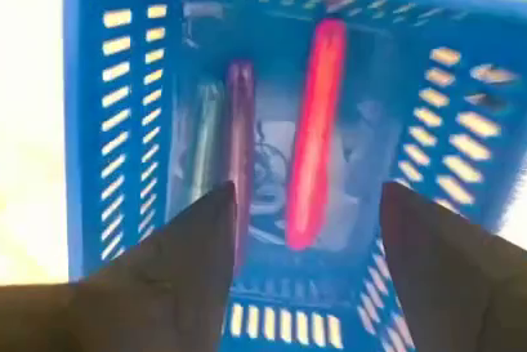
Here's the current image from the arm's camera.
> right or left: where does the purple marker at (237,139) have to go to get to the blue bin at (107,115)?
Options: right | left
left
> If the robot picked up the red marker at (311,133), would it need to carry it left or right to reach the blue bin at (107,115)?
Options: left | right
left
